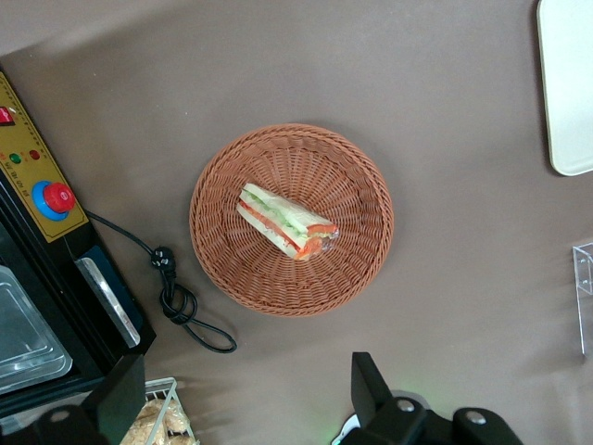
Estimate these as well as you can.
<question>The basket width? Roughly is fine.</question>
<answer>approx. 29 cm</answer>
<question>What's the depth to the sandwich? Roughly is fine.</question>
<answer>approx. 50 cm</answer>
